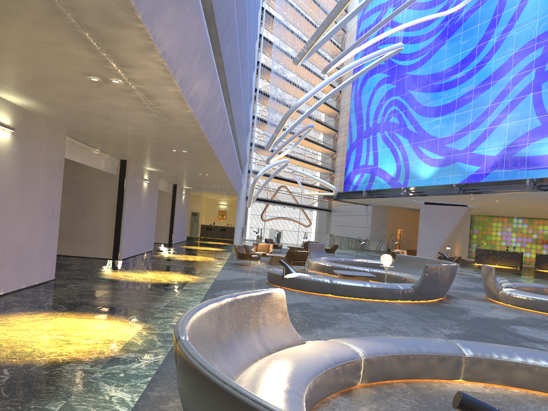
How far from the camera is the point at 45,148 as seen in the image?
32.2ft

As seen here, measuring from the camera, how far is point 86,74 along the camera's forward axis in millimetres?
6231

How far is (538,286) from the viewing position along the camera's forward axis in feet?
49.8

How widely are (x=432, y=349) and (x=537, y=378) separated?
3.86 feet

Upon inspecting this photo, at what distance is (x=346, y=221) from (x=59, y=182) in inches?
1819

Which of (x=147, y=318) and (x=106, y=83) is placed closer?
(x=106, y=83)

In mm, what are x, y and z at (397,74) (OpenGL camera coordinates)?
(9362, 11153, -35843)

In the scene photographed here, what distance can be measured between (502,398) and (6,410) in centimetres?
487

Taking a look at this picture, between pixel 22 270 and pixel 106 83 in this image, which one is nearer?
pixel 106 83

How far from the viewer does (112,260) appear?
52.0ft

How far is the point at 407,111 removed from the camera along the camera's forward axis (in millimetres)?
34318

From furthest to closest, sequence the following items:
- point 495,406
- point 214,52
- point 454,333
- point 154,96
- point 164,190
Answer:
point 164,190, point 214,52, point 454,333, point 154,96, point 495,406

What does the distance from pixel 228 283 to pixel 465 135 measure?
21507mm

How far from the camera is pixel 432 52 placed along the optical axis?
32157 millimetres

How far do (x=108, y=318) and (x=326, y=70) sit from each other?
59.3 feet

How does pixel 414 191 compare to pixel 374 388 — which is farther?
pixel 414 191

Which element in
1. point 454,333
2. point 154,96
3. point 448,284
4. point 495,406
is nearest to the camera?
point 495,406

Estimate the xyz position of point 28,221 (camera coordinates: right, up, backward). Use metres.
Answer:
(-4.83, 0.00, -9.34)

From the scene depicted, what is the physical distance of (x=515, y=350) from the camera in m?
5.67

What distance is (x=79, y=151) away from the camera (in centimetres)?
1264

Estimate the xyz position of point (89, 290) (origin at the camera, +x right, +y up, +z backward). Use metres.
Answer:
(-3.83, -1.42, -9.85)

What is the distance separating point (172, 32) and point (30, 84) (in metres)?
3.06

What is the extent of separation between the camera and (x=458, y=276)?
2082cm
